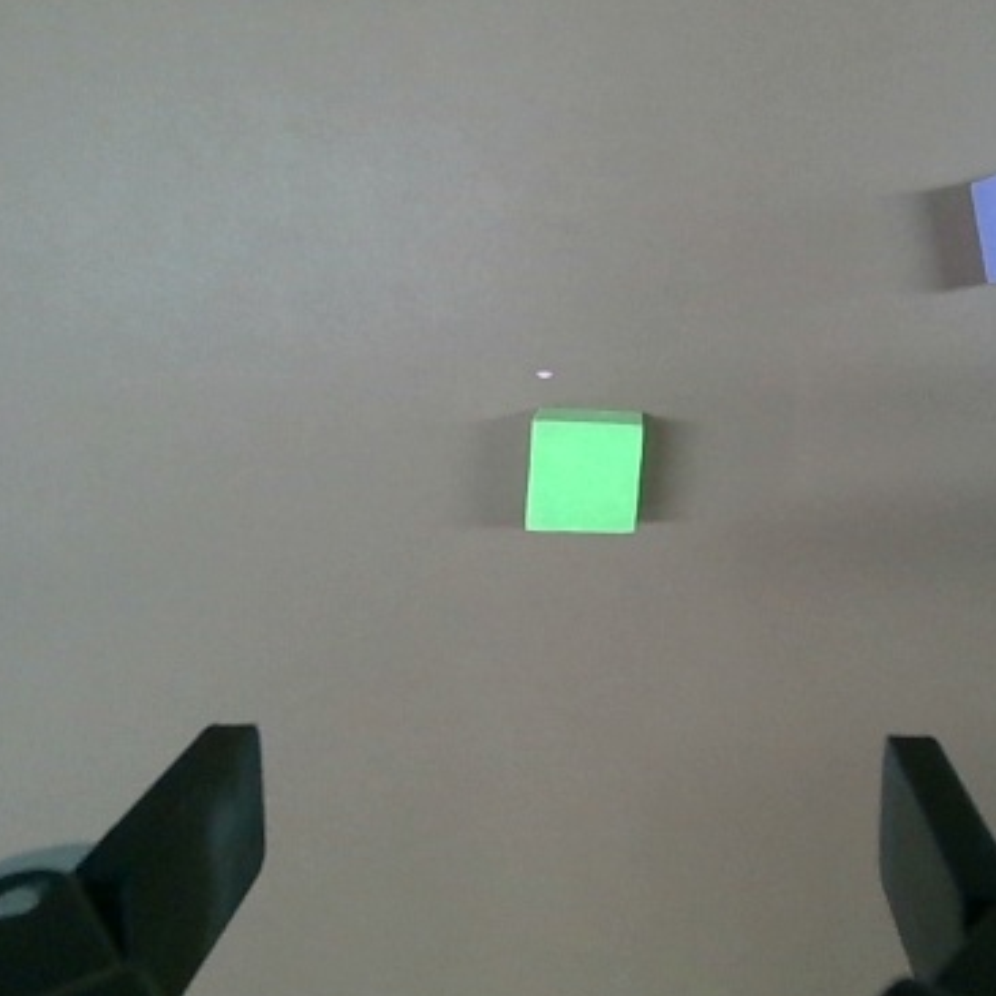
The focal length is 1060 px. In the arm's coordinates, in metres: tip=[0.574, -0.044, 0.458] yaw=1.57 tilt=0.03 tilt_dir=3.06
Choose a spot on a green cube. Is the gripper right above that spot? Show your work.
Green cube: at (586, 453)
Spot straight below the gripper: (620, 462)
Error right in the picture ≈ -0.018 m
Error up in the picture ≈ 0.005 m
Picture right, in the arm's axes = (cos(yaw), sin(yaw)) = (cos(1.57), sin(1.57)) = (0.001, 1.000)
Picture up, in the arm's axes = (-sin(yaw), cos(yaw)) = (-1.000, 0.001)
Move = error right · picture right + error up · picture up = -0.018 · (0.001, 1.000) + 0.005 · (-1.000, 0.001) = (-0.005, -0.018) m
New position = tip + move = (0.574, -0.044) + (-0.005, -0.018) = (0.569, -0.062) m
Distance to move = √((-0.005)² + (-0.018)²) = 0.019 m
Lined up (within 0.02 m)? 0.019 < 0.02, so yes
